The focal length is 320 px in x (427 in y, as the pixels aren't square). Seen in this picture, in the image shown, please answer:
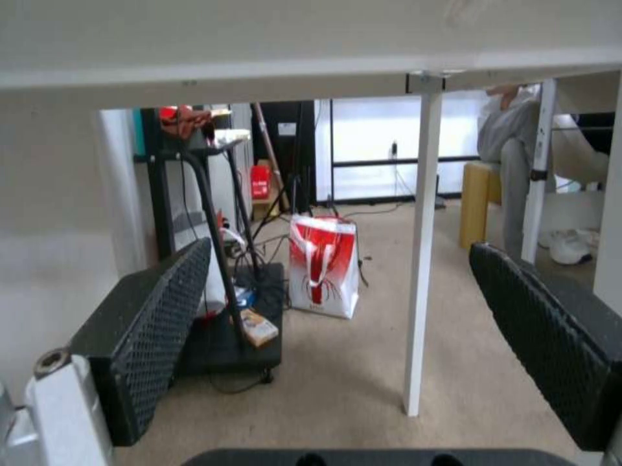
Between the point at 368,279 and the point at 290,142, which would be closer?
the point at 368,279

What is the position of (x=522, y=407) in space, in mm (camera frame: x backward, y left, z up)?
(-916, -610, -378)

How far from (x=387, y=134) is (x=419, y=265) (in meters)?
2.304

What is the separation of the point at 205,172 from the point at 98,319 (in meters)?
0.971

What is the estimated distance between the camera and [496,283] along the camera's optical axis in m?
0.103

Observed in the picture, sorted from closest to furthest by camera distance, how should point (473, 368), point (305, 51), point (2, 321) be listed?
point (305, 51) < point (2, 321) < point (473, 368)

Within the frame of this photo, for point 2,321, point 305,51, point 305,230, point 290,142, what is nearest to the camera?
point 305,51

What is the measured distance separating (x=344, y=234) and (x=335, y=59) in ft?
3.515

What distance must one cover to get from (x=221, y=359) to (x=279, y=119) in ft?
6.557

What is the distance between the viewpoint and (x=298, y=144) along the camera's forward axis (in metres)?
2.702

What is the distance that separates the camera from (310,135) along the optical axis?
9.113ft

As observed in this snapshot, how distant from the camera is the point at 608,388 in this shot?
0.068m

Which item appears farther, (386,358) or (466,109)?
(466,109)

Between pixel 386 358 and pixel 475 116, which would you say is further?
pixel 475 116

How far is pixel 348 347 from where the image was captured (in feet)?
3.885

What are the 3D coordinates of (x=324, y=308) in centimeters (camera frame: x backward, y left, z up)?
(-136.0, -4.9, -23.7)

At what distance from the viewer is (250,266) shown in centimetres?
159.7

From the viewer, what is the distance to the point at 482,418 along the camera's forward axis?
890 millimetres

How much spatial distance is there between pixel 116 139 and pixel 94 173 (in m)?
0.108

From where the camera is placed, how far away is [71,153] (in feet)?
2.531

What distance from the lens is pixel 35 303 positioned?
33.37 inches

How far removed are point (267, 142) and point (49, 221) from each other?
2.018 metres

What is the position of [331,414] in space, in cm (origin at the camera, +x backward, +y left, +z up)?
(-92.5, -5.3, -39.6)
